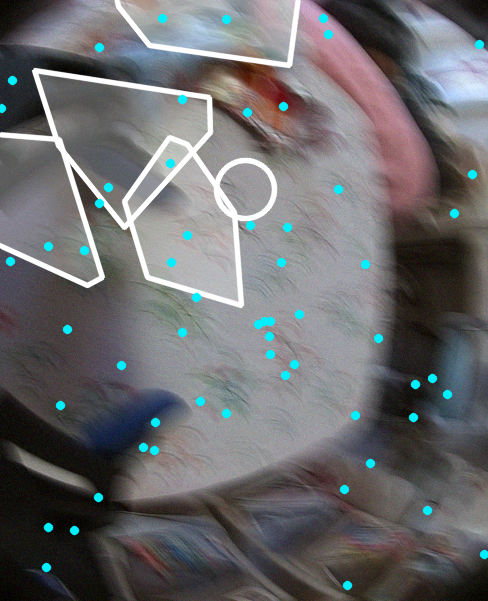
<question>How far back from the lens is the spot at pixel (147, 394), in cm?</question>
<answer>10.3 centimeters</answer>
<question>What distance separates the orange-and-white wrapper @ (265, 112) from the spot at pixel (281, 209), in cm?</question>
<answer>8.5 centimeters</answer>
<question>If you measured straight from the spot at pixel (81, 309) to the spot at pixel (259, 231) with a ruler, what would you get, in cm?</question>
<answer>11.2 centimeters</answer>
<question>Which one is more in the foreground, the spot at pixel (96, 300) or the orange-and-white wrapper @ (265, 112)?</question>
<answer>the spot at pixel (96, 300)</answer>
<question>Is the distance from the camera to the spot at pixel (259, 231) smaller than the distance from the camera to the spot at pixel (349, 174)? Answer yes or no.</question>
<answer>yes</answer>
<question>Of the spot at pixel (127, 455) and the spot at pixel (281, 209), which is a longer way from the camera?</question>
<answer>the spot at pixel (281, 209)</answer>
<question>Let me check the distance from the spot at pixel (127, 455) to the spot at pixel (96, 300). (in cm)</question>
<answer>6.8 centimeters</answer>
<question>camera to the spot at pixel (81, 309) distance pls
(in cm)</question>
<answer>8.7 centimeters</answer>
